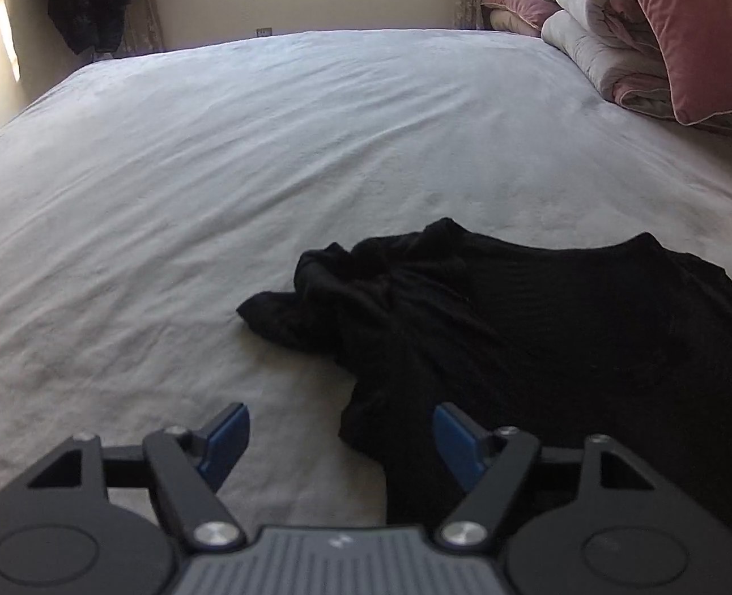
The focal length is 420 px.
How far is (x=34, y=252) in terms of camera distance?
338 mm

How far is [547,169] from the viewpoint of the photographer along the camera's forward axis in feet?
1.357

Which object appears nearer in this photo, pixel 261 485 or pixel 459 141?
pixel 261 485

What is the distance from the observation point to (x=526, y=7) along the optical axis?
1238mm

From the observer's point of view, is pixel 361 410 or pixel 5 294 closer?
pixel 361 410

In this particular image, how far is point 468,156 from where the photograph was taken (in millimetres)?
430

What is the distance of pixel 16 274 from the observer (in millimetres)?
315

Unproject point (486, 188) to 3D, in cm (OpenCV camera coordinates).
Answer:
(11.5, -10.2, 38.1)

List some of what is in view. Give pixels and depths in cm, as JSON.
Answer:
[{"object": "bed", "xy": [231, 149], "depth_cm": 46.0}]

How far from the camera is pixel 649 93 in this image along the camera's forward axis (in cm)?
56.6

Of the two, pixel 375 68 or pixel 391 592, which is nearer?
pixel 391 592

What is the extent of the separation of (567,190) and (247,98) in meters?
0.499

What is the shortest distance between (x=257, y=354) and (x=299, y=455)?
0.238 feet

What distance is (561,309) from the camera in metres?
0.265

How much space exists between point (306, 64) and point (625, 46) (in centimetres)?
62.4

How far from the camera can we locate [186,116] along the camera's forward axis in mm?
574

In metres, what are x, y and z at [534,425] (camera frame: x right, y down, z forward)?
(0.091, 0.067, 0.206)

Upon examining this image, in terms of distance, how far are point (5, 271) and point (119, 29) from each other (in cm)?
193.3
